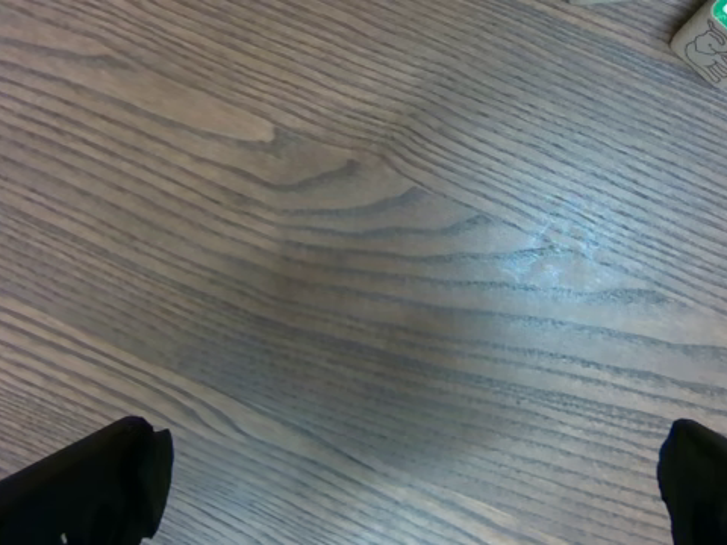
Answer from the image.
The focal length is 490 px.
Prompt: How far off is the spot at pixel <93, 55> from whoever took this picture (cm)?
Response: About 23.0 centimetres

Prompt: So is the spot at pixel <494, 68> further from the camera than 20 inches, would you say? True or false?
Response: False

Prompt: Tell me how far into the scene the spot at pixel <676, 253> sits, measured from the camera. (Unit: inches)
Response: About 8.0 inches

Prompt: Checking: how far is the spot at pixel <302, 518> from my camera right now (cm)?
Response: About 22.9 centimetres

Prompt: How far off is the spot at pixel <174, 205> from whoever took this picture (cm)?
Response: About 22.9 centimetres

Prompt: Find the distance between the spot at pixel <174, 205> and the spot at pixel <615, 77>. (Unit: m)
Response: About 0.202 metres

